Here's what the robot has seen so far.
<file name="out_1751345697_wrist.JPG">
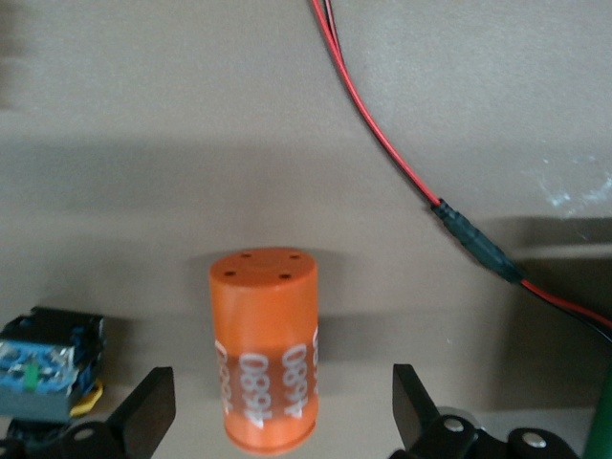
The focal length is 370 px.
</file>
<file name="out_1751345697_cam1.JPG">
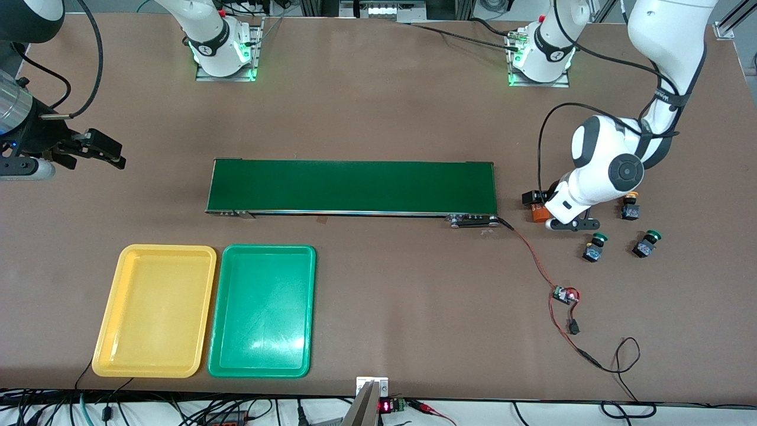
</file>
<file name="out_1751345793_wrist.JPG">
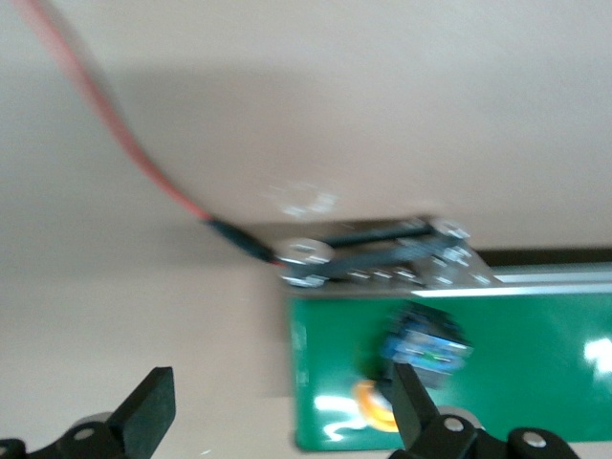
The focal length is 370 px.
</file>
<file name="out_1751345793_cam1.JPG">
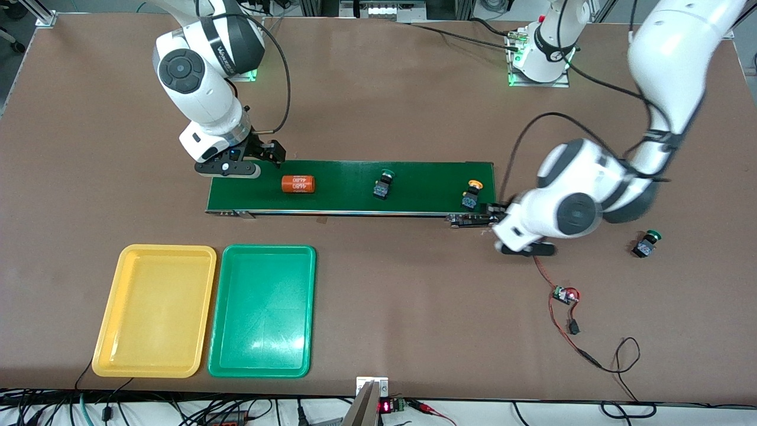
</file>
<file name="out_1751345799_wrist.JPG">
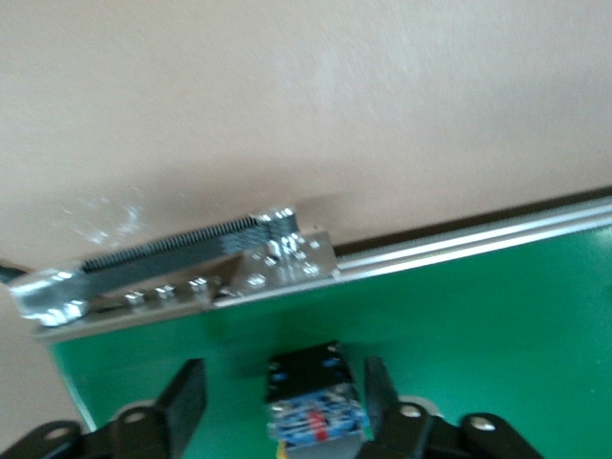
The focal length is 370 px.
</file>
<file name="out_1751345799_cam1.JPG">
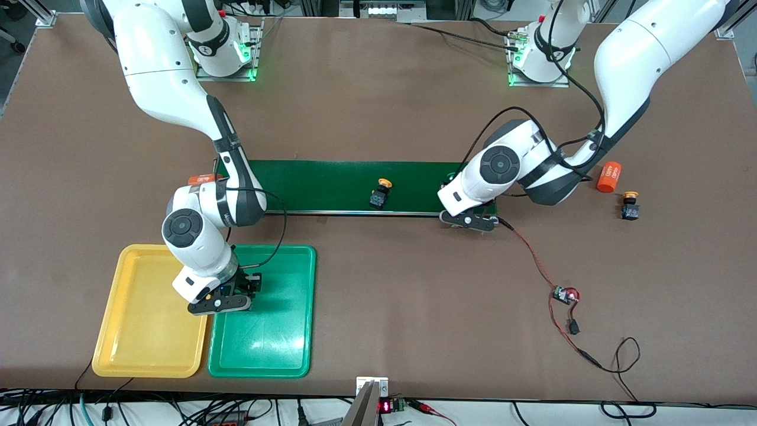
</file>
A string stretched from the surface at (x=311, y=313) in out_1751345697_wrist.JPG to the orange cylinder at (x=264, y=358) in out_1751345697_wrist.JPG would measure 25mm.
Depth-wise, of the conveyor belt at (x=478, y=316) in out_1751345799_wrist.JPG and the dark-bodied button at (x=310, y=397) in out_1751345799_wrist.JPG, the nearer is the dark-bodied button.
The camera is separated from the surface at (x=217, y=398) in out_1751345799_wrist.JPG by 171mm.
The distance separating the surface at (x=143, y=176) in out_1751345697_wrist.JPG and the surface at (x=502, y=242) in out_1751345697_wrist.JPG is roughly 172mm.
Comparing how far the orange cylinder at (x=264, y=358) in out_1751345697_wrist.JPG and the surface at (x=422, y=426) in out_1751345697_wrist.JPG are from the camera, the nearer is the surface at (x=422, y=426) in out_1751345697_wrist.JPG.
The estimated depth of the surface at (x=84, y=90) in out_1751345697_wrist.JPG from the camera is 150mm.
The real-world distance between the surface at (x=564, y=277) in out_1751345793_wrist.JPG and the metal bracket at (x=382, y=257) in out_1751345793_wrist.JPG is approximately 124mm.
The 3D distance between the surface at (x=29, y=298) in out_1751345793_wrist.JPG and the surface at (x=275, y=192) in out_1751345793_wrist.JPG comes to 225mm.
